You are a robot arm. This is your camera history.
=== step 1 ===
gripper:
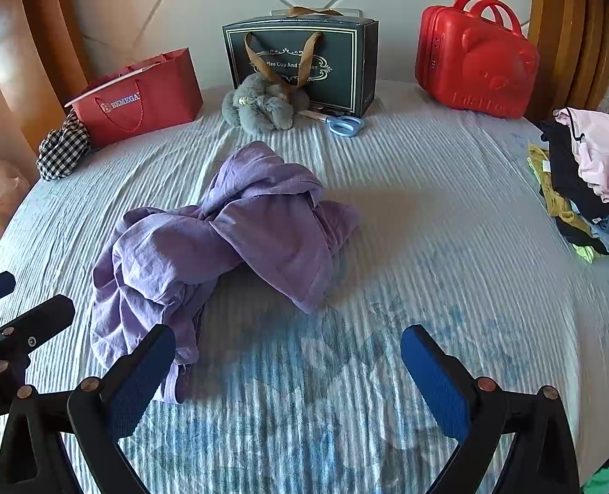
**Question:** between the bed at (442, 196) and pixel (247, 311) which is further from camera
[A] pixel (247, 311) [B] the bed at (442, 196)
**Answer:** B

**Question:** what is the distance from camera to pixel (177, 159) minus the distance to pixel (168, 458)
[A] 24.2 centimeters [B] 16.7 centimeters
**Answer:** A

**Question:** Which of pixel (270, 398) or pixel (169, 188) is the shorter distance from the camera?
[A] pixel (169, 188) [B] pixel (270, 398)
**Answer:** B

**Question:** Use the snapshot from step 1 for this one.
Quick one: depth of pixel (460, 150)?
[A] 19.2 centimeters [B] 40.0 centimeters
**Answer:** B

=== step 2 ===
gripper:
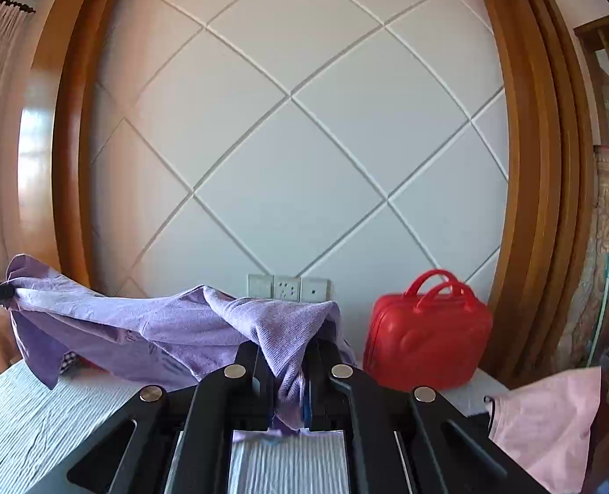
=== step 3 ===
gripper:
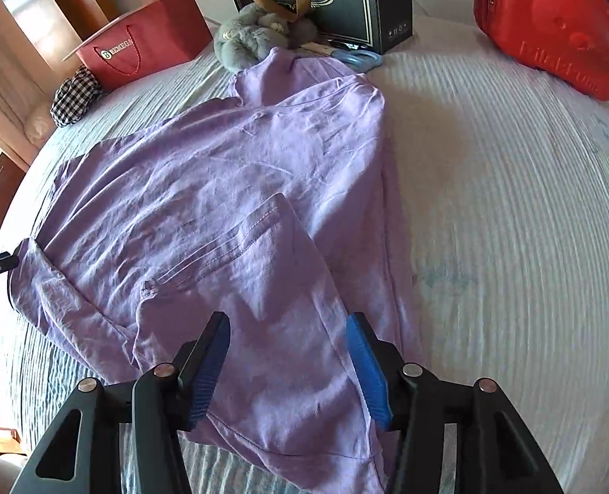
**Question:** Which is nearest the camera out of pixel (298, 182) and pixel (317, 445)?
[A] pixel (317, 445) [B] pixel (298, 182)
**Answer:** A

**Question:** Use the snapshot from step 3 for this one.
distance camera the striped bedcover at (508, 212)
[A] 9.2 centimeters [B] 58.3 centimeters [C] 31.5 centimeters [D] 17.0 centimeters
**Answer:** D

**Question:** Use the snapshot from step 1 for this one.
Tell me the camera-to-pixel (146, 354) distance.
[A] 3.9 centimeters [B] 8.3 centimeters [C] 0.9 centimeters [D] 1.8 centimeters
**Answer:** B

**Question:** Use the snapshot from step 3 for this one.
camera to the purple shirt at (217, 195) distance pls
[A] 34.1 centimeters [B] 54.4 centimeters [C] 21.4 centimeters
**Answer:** C

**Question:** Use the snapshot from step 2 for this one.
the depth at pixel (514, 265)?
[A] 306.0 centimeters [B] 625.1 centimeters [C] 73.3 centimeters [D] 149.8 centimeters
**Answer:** C

